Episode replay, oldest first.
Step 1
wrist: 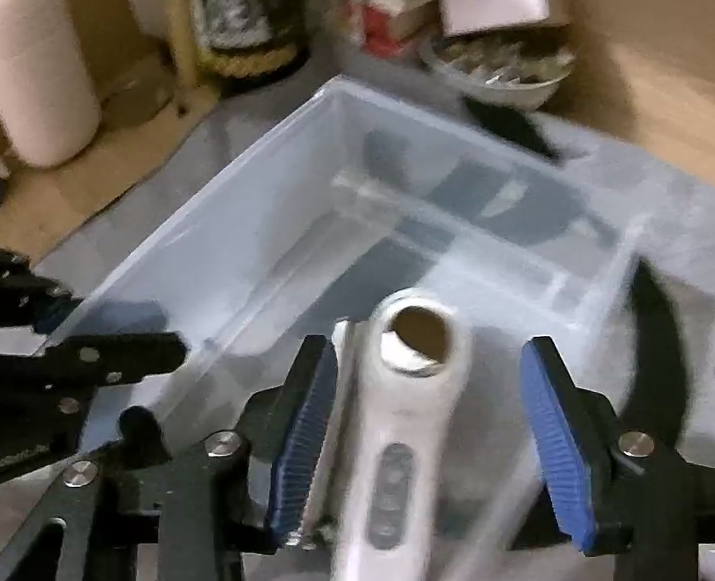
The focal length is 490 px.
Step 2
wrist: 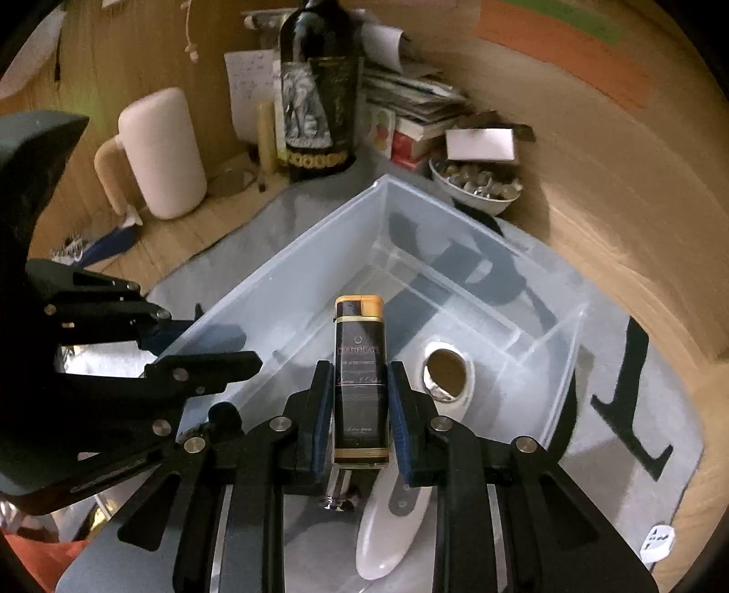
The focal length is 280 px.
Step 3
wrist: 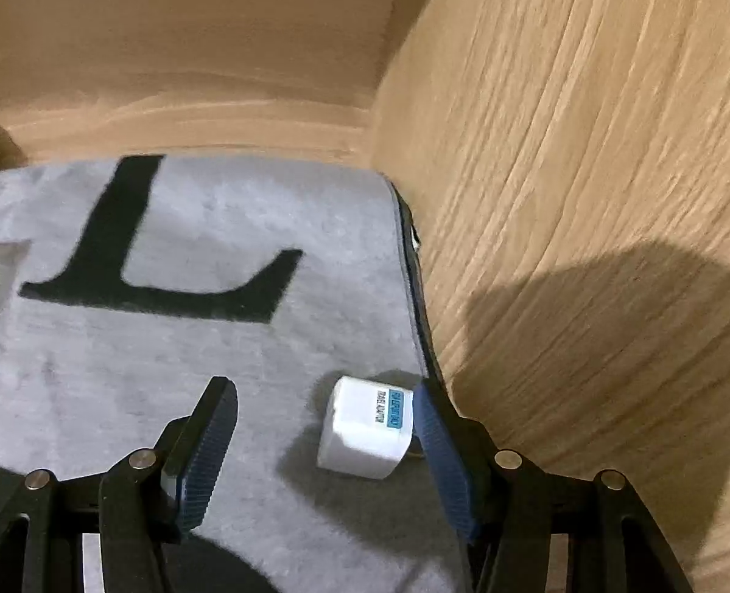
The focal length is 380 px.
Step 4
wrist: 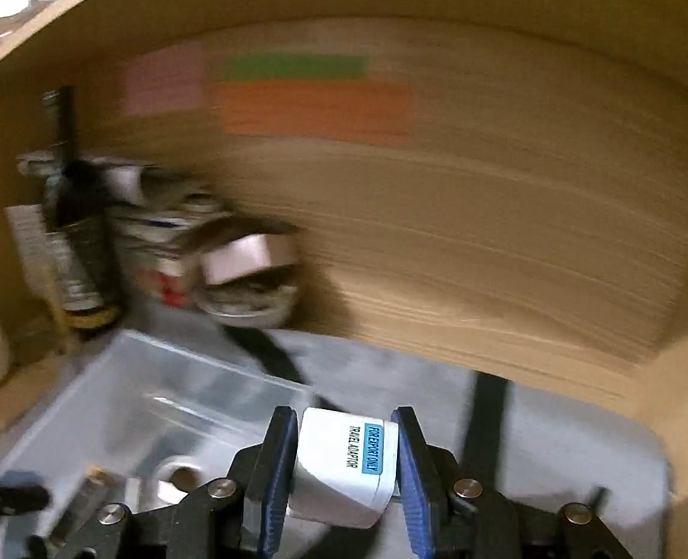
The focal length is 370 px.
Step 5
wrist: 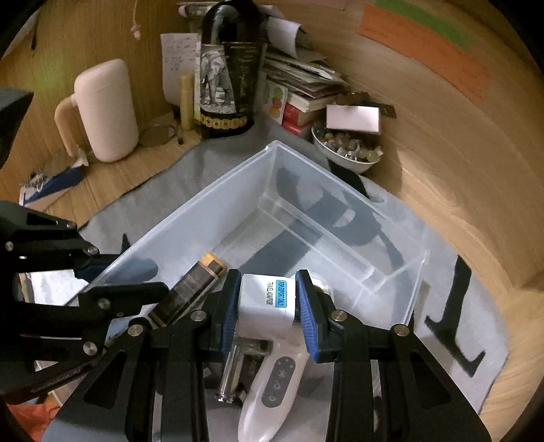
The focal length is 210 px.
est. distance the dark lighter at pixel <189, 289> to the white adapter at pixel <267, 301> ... 8.4 cm.
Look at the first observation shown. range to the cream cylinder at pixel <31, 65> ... 27.1 cm.
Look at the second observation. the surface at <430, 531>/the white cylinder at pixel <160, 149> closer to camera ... The surface at <430, 531>.
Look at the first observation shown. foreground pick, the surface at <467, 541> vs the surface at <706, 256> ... The surface at <467, 541>.
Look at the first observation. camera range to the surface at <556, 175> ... 18.9 cm.
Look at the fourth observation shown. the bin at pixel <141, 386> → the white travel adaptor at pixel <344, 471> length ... 25.8 cm.
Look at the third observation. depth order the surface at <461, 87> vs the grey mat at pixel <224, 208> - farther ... The grey mat at pixel <224, 208>.
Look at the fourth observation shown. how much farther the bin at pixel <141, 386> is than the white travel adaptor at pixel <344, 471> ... 18.4 cm.
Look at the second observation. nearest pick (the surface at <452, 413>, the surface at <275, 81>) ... The surface at <452, 413>.
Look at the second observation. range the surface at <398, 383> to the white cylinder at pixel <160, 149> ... 31.1 cm.
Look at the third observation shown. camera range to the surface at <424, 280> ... 20.9 cm.
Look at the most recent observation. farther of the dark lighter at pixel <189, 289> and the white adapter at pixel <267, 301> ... The dark lighter.
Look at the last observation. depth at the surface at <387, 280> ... 17.6 cm.
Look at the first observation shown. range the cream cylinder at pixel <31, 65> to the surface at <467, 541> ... 39.2 cm.
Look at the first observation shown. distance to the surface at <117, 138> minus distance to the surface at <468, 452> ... 15.5 cm.
